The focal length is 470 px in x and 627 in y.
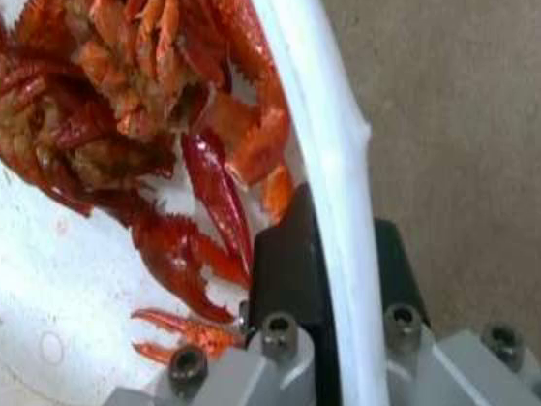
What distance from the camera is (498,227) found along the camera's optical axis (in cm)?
70.0

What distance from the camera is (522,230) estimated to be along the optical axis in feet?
2.265

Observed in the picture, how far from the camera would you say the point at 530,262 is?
693 mm

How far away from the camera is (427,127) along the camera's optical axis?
0.712 meters

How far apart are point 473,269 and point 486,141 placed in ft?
0.486

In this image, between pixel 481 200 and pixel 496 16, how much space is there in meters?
0.201

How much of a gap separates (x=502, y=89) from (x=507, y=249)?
0.586 feet

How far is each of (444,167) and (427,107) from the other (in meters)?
0.074

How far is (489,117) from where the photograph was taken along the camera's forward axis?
0.682 m

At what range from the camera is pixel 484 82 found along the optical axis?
67.7 cm

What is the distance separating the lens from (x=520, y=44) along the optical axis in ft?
2.149

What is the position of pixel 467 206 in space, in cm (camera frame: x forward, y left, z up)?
(71.1, -30.0, -0.4)

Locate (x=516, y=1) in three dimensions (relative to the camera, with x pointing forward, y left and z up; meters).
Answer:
(0.648, -0.348, 0.213)

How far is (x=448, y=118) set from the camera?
0.700m

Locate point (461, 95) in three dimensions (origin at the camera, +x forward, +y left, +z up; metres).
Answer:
(0.690, -0.284, 0.120)

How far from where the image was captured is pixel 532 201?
0.679 m

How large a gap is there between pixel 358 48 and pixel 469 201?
0.242m
